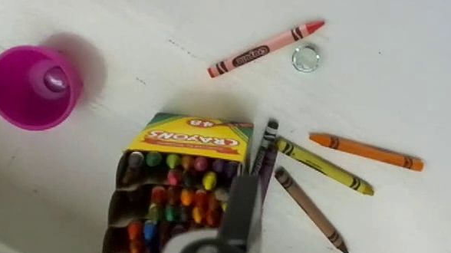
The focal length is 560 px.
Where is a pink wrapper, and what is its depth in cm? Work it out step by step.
Pixel: (266, 50)
Endpoints: (208, 74), (323, 21)
Apparent span = sqrt((323 - 208)^2 + (74 - 21)^2) = 127 px
Real span ≈ 9.2 cm
Distance = focal length * real span / apparent span = 560 * 9.2 / 127 = 40.6 cm
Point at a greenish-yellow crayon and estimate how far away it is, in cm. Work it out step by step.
Pixel: (326, 166)
Endpoints: (277, 142), (374, 192)
Apparent span = sqrt((374 - 277)^2 + (192 - 142)^2) = 109 px
Real span ≈ 8.6 cm
Distance = focal length * real span / apparent span = 560 * 8.6 / 109 = 44.2 cm
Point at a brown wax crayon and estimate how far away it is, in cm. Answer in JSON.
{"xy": [312, 211], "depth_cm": 44.7}
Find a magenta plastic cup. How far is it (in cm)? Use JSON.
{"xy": [15, 98], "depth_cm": 39.9}
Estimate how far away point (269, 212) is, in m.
0.451
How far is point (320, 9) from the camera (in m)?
0.409
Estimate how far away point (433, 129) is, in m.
0.436
